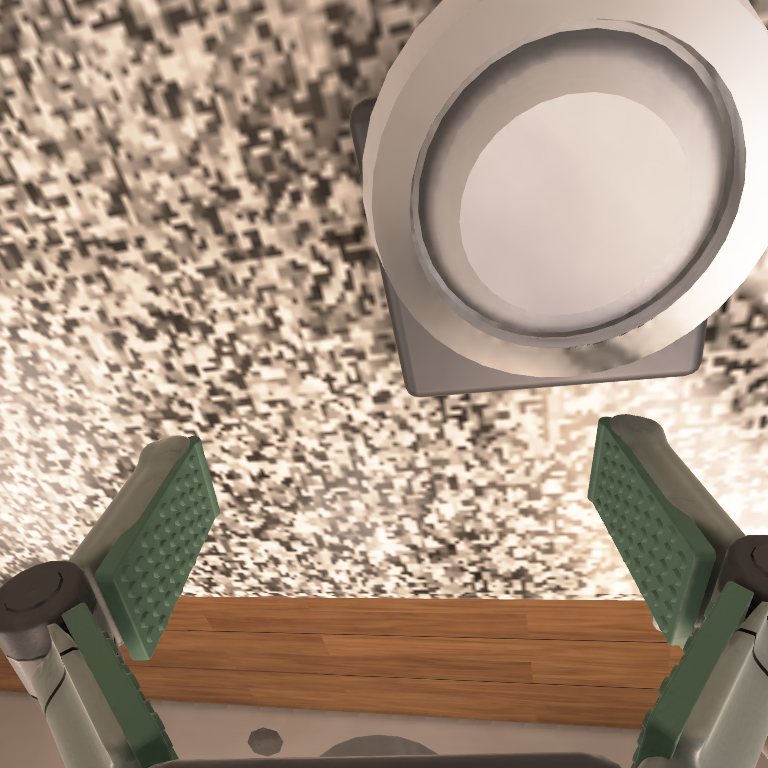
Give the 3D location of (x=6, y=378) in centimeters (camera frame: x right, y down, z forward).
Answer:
(-15.5, -0.2, 21.8)

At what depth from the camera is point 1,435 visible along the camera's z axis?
23.8 centimetres

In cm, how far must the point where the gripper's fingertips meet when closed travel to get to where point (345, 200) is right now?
8.0

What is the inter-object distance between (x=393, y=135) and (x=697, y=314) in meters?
0.06

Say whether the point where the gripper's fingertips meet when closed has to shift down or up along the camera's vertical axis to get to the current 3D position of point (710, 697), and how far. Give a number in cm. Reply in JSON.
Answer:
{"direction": "down", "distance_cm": 2.0}

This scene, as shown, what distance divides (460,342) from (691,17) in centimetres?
5.4

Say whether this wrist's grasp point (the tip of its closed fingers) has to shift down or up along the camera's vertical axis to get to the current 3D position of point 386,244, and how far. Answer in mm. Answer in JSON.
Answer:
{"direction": "up", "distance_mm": 43}

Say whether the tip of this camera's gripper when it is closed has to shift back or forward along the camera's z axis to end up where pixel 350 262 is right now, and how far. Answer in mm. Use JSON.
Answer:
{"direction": "forward", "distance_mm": 33}

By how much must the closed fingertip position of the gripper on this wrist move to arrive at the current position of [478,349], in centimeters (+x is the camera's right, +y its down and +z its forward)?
(1.3, -2.7, -3.9)

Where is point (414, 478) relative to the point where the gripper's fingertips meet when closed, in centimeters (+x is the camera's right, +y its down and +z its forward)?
(0.9, 1.8, 8.0)

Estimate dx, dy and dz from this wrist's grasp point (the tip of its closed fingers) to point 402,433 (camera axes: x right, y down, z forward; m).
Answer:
(0.003, -0.001, 0.068)

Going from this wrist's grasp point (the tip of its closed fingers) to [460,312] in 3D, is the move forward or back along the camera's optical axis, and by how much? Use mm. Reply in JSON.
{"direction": "back", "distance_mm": 41}

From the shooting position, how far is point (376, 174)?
82mm

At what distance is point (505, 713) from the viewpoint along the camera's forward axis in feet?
6.87

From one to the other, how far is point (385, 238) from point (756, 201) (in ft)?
0.18

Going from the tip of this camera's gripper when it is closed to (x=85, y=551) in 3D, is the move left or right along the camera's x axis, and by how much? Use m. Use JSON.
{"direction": "left", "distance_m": 0.059}

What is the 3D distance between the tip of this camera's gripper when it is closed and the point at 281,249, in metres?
0.08

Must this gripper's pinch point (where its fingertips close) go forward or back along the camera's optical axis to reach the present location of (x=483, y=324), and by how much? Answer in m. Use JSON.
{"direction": "back", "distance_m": 0.039}

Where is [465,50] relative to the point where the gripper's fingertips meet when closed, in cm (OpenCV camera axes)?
(0.7, -6.5, -6.4)

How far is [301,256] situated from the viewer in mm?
169
